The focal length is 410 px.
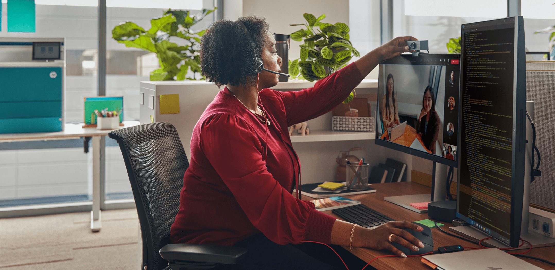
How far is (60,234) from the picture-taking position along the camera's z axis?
2.98 m

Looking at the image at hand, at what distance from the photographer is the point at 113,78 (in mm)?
3498

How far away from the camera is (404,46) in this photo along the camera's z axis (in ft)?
4.78

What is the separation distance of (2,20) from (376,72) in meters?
2.91

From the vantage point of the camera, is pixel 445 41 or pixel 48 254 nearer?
pixel 48 254

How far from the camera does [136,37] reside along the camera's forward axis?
300 centimetres

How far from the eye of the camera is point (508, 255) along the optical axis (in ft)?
3.04

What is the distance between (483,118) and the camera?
3.40 feet

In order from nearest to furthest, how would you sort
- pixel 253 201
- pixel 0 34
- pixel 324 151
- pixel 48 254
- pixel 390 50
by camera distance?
pixel 253 201
pixel 390 50
pixel 324 151
pixel 48 254
pixel 0 34

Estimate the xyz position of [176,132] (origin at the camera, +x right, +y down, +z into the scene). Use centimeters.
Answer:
(-36, -1, 147)

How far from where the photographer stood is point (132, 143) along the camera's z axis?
1.19 meters

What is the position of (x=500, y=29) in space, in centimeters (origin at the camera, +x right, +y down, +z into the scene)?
(53, -25, 96)

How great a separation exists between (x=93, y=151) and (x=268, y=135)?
92.9 inches

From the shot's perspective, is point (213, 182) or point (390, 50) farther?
point (390, 50)

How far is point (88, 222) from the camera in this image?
3250 millimetres

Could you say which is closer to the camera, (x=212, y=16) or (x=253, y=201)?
(x=253, y=201)

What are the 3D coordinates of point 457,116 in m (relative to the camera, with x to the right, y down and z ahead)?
(0.53, -0.06, 1.20)

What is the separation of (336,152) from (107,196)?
241cm

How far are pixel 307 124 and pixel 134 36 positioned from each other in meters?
1.61

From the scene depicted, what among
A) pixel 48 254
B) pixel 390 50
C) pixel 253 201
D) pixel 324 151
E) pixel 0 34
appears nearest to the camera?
pixel 253 201

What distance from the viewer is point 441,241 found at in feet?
3.56

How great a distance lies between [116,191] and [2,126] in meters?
1.17

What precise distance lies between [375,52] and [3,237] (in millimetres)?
2881
